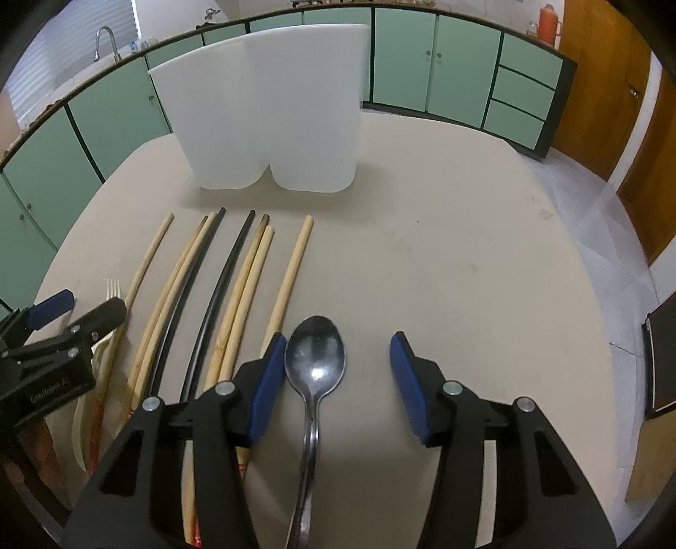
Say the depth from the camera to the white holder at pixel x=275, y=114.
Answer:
Approx. 134 millimeters.
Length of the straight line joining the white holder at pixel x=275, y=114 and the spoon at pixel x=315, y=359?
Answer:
Approx. 143 millimeters.
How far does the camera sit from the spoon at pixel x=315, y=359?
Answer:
Approx. 115 millimeters.
